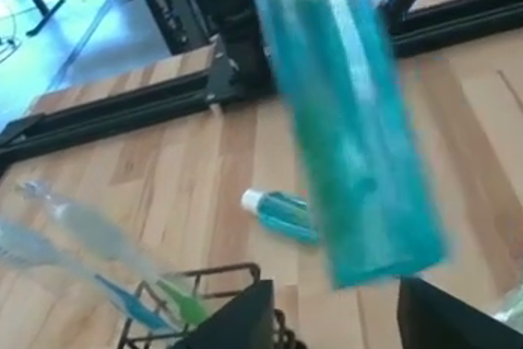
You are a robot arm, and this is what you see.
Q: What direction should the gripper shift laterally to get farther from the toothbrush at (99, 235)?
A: right
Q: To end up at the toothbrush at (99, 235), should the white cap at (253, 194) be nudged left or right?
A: left
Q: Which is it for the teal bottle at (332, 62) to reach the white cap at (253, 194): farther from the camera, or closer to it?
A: farther
